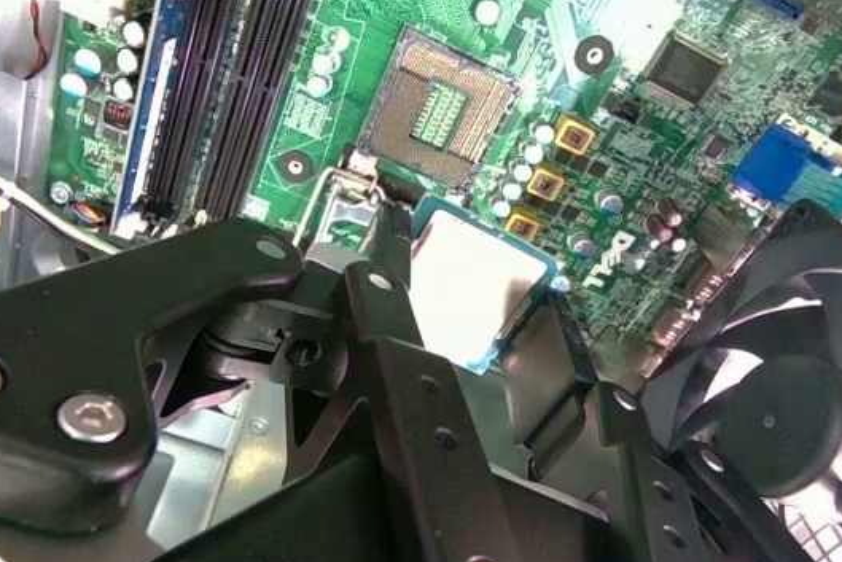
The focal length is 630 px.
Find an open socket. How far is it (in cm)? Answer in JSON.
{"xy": [446, 112], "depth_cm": 20.9}
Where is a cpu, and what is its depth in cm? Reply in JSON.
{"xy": [468, 277], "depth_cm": 15.0}
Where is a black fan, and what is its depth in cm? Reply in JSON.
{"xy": [804, 424], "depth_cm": 15.0}
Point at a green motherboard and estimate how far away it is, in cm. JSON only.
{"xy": [661, 153], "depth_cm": 21.9}
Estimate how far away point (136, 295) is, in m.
0.08
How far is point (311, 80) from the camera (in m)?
0.20
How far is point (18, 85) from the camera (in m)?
0.21
